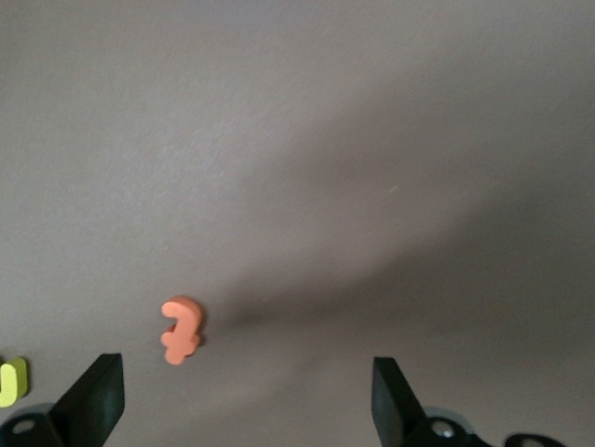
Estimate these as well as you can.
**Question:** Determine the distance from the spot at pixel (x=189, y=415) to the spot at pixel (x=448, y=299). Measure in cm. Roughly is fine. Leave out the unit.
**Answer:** 14

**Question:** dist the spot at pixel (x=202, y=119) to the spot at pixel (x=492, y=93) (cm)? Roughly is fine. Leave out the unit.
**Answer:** 12

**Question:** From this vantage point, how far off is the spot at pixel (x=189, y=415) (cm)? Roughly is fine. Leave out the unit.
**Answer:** 21

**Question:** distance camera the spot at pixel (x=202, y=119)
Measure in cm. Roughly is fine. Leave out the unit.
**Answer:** 19

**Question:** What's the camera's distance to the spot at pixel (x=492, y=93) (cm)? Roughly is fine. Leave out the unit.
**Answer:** 18

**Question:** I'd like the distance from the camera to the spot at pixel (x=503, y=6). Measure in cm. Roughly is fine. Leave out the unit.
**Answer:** 17

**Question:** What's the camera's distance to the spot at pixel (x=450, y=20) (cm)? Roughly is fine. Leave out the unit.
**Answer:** 17

